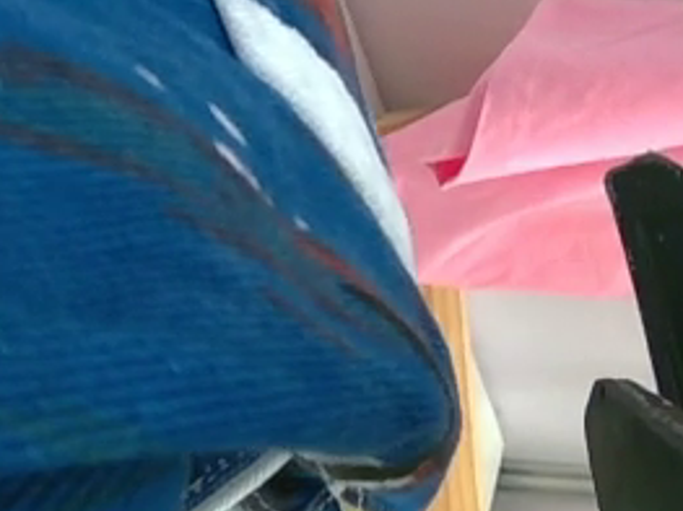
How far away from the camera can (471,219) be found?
587mm

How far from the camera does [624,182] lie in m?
0.21

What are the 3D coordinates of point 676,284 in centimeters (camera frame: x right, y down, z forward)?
(6.5, 0.5, 20.1)

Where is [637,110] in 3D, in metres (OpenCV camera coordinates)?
(0.135, -0.068, 0.470)

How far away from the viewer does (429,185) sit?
1.919 feet

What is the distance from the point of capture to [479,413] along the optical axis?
1082 mm

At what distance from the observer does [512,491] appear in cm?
118.9

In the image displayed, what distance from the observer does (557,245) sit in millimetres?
785

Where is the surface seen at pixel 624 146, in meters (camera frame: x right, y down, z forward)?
(0.132, -0.052, 0.482)

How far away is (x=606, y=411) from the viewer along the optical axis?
0.14 metres

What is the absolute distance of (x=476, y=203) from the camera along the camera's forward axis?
579mm

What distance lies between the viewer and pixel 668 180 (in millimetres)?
206
